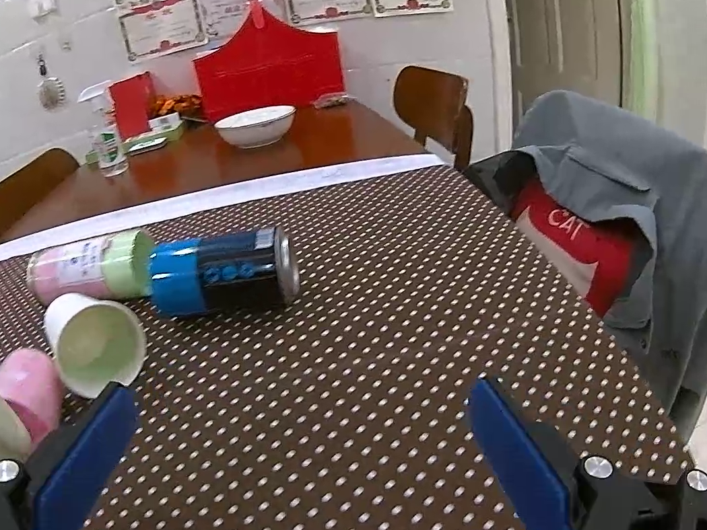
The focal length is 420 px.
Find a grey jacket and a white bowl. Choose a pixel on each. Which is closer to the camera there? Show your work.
Grey jacket: pixel (603, 161), depth ≈ 49.6 cm
White bowl: pixel (256, 128), depth ≈ 77.3 cm
Comparison: 49.6 < 77.3
Closer: grey jacket
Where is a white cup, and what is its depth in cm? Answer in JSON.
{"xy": [95, 337], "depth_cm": 29.2}
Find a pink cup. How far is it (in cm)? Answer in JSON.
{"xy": [27, 383], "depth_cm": 23.3}
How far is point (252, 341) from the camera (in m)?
0.317
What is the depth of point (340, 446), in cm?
22.6
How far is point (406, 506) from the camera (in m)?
0.185
